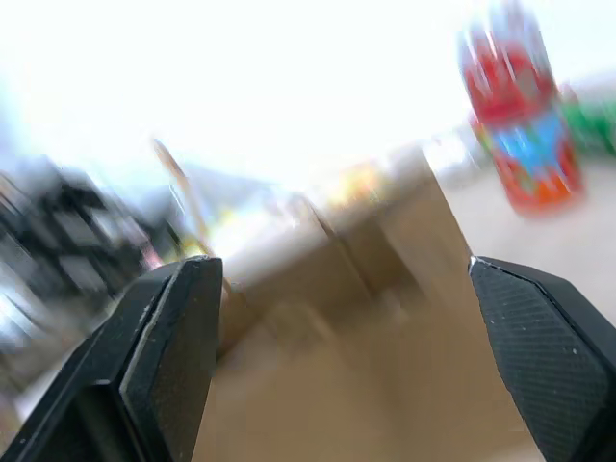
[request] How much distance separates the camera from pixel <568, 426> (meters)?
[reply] That's 0.064 meters.
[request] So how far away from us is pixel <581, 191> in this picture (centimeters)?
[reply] Roughly 31.4 centimeters from the viewpoint.
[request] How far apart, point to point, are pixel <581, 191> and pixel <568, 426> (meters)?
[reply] 0.321 meters or so.
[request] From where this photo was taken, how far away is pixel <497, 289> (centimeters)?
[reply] The camera is 8.8 centimeters from pixel <497, 289>.
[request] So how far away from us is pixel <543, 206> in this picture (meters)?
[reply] Depth: 0.333 meters.
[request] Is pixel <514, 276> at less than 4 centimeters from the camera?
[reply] No
